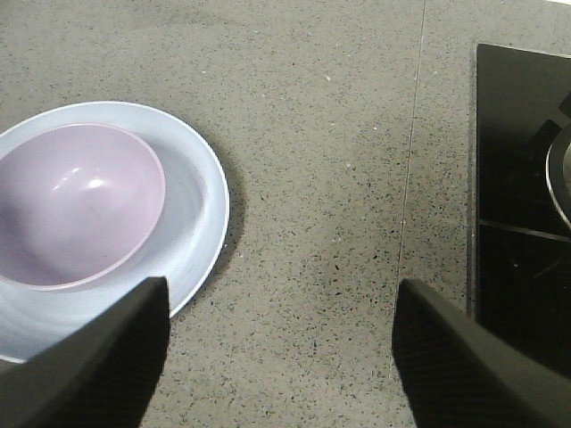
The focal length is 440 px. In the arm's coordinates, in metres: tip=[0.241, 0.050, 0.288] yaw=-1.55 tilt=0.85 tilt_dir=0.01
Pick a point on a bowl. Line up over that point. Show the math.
Bowl: pixel (82, 185)
Where the gripper would land: (276, 381)
Error right in the picture ≈ -0.163 m
Error up in the picture ≈ 0.150 m
Picture right, in the arm's axes = (cos(yaw), sin(yaw)) = (cos(-1.55), sin(-1.55)) = (0.021, -1.000)
Picture up, in the arm's axes = (-sin(yaw), cos(yaw)) = (1.000, 0.021)
Move = error right * picture right + error up * picture up = -0.163 * (0.021, -1.000) + 0.150 * (1.000, 0.021) = (0.147, 0.166) m
Target = tip + move = (0.241, 0.050) + (0.147, 0.166) = (0.388, 0.216) m
Length of the move = sqrt(0.147^2 + 0.166^2) = 0.222 m
Already lined up (within 0.02 m)? 0.222 >= 0.02, so no
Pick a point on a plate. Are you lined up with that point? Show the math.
Plate: pixel (181, 250)
Where the gripper would land: (276, 381)
Error right in the picture ≈ -0.074 m
Error up in the picture ≈ 0.093 m
Picture right, in the arm's axes = (cos(yaw), sin(yaw)) = (cos(-1.55), sin(-1.55)) = (0.021, -1.000)
Picture up, in the arm's axes = (-sin(yaw), cos(yaw)) = (1.000, 0.021)
Move = error right * picture right + error up * picture up = -0.074 * (0.021, -1.000) + 0.093 * (1.000, 0.021) = (0.091, 0.076) m
Target = tip + move = (0.241, 0.050) + (0.091, 0.076) = (0.332, 0.126) m
Length of the move = sqrt(0.091^2 + 0.076^2) = 0.119 m
Lined up (within 0.02 m)? 0.119 >= 0.02, so no
